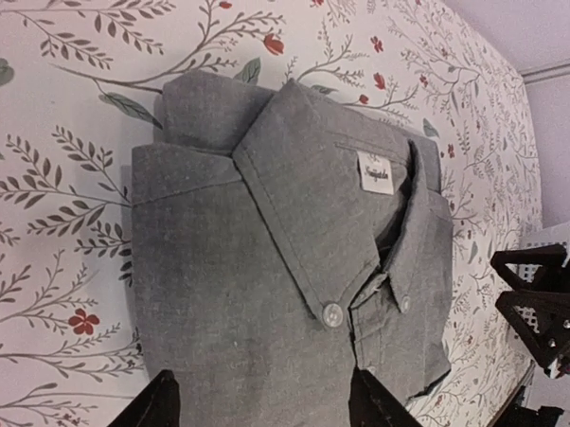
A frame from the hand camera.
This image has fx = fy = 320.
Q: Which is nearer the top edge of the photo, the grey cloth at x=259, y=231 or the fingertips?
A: the grey cloth at x=259, y=231
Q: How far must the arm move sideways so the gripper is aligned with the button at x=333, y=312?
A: right: 3.4 centimetres
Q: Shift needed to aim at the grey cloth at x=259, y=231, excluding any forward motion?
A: left: 0.2 centimetres, then up: 2.4 centimetres
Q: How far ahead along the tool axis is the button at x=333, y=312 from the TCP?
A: 5.6 centimetres
